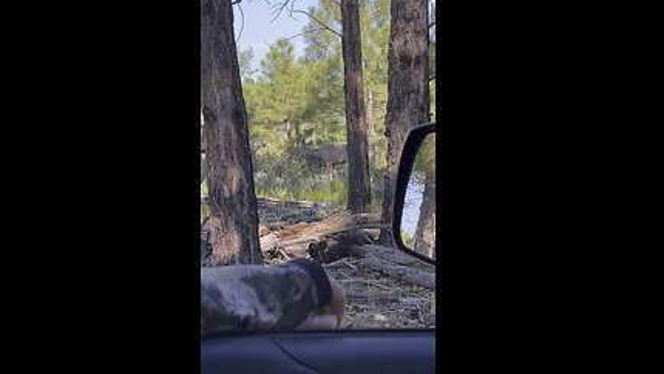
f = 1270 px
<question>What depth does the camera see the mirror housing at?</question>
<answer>I'd estimate 6.5 feet.</answer>
